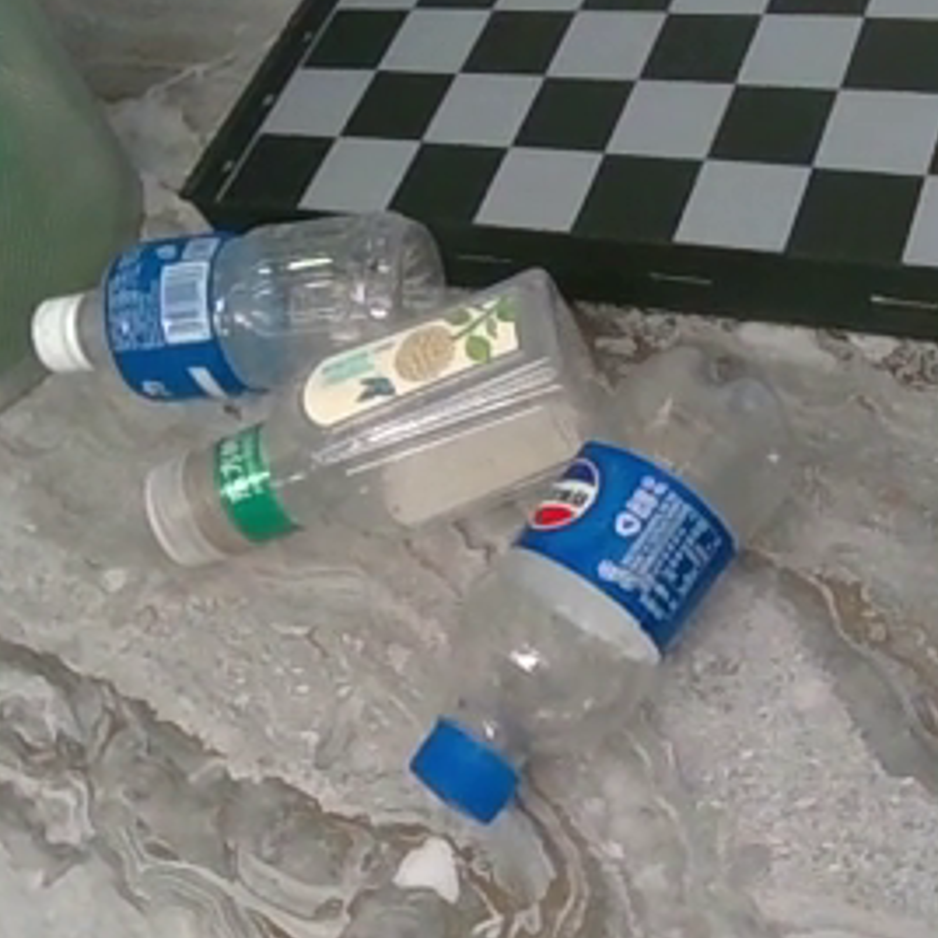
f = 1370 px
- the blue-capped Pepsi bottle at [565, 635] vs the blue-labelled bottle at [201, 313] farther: the blue-labelled bottle
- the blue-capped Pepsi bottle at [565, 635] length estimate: 0.159m
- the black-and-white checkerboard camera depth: 0.494m
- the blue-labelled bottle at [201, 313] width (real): 0.057m
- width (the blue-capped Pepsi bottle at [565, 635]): 0.054m
